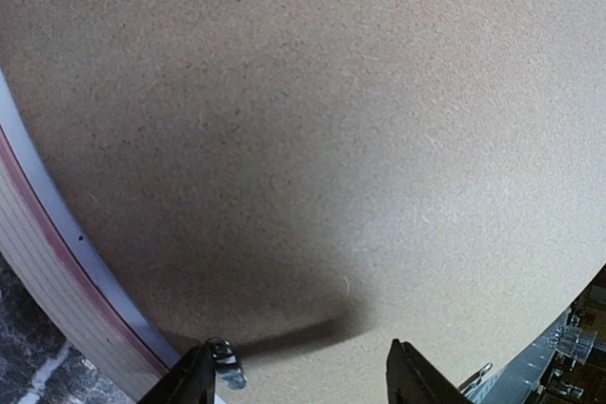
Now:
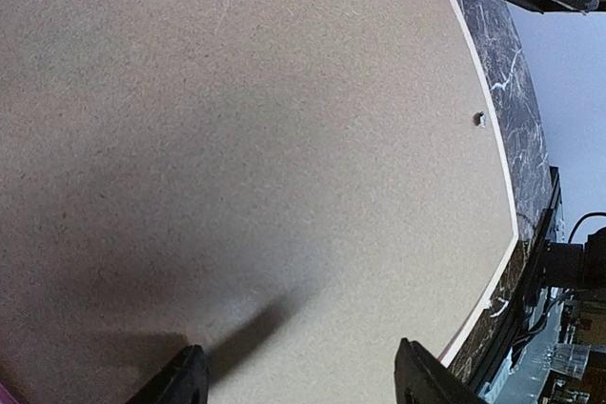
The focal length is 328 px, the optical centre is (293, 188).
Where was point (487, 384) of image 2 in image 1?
hidden
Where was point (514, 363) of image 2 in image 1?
hidden
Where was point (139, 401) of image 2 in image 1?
on the gripper
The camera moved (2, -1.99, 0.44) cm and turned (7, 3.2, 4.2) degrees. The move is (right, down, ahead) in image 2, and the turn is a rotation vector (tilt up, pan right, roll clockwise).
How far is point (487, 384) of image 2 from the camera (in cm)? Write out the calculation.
In image 1: hidden, so can't triangulate
Estimated depth ≈ 27.6 cm
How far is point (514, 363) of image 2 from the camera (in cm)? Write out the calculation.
In image 1: hidden, so can't triangulate
Estimated depth ≈ 33.5 cm
